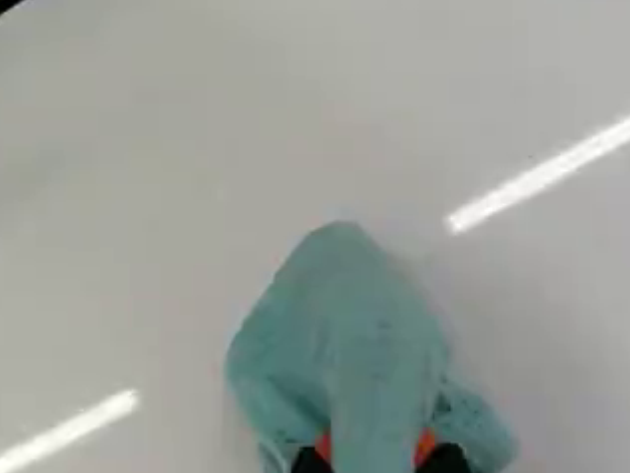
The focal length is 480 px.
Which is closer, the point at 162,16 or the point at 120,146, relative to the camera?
the point at 120,146

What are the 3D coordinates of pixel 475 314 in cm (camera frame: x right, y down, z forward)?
(8.6, 4.0, 24.4)

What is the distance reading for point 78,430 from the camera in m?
0.278

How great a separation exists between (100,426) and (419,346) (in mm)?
214

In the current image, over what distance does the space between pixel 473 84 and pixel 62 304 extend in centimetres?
28.6

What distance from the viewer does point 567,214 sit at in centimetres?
25.3

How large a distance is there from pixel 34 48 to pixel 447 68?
0.306 m

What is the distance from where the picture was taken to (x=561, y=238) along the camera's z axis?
9.79 inches

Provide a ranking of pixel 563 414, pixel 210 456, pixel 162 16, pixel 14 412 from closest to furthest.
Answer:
pixel 563 414, pixel 210 456, pixel 14 412, pixel 162 16

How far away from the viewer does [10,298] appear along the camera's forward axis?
32.9cm

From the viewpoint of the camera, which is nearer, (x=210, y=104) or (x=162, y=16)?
(x=210, y=104)

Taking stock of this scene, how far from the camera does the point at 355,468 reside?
0.401ft

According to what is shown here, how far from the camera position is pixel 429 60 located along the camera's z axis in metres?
0.318

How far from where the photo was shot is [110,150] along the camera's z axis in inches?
14.02

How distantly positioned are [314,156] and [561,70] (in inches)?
6.05

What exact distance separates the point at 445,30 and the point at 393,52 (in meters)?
0.035

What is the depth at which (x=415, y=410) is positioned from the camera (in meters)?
0.140

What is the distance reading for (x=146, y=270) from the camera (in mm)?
310

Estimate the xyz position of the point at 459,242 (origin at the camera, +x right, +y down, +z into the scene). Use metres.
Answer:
(0.081, 0.003, 0.263)

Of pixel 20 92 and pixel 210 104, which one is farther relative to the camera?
pixel 20 92

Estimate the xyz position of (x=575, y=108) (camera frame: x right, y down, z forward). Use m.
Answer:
(0.149, -0.072, 0.278)

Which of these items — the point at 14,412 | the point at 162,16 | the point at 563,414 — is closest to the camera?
the point at 563,414

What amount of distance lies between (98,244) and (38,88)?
0.142 meters
